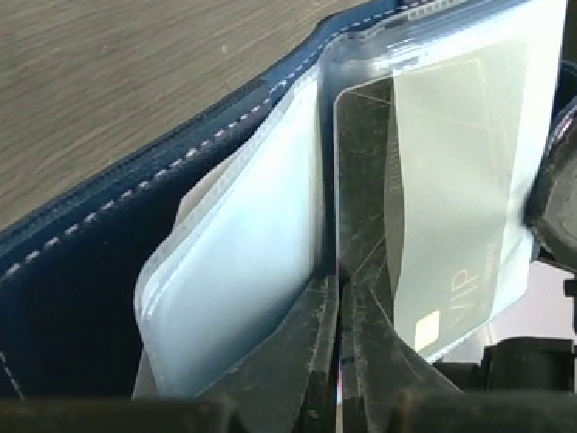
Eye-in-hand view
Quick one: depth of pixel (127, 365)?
12.1 cm.
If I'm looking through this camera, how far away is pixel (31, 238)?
10.3 cm.
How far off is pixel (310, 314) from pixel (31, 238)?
4.5 cm.
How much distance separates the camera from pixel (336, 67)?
12.3 cm.
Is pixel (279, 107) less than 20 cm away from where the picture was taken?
Yes.
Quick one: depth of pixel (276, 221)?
12.1 cm.
